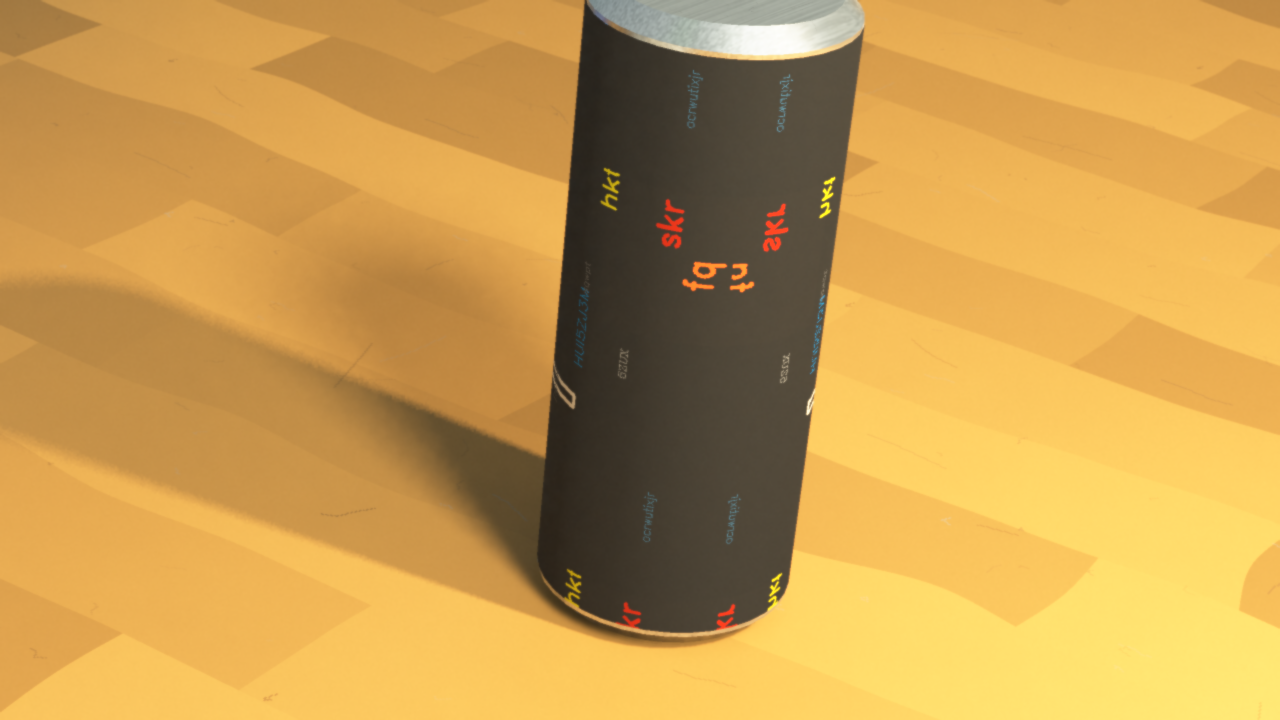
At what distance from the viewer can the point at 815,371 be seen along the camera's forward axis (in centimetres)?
55.1

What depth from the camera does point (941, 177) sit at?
0.79 m

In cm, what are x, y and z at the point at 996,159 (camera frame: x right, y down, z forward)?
(10.3, -5.8, 80.2)

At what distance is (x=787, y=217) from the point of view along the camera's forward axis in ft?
1.70

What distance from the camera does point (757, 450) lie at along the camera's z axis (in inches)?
21.34

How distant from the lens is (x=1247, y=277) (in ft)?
2.44

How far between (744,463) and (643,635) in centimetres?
4.4

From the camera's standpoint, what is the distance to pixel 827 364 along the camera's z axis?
67.8 centimetres

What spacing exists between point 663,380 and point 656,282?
2.1 cm

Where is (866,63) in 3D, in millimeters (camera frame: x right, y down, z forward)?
(71, -92, 860)

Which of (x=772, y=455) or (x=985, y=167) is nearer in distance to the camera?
(x=772, y=455)

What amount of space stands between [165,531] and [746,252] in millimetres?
147

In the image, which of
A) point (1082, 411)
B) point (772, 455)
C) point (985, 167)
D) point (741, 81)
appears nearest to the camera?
point (741, 81)

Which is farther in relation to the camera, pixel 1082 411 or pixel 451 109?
pixel 451 109

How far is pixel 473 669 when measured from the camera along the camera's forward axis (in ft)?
1.80

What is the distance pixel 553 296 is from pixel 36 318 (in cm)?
12.8

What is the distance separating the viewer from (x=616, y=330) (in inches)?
20.88

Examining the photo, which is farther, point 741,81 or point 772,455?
point 772,455

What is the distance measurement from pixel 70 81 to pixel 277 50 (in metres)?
0.07

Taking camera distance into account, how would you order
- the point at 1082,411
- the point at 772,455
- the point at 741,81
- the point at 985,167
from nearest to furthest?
the point at 741,81, the point at 772,455, the point at 1082,411, the point at 985,167

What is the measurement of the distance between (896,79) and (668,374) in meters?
0.34

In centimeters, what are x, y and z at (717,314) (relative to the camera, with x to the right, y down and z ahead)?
(1.5, -0.9, 52.4)

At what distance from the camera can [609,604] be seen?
0.56 meters
